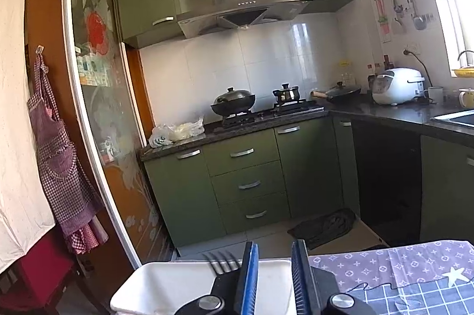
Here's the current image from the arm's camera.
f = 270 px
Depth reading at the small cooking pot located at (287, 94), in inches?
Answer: roughly 73.9 inches
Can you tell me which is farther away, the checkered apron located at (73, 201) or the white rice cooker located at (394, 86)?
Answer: the white rice cooker
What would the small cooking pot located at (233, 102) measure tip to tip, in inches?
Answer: roughly 12.1 inches
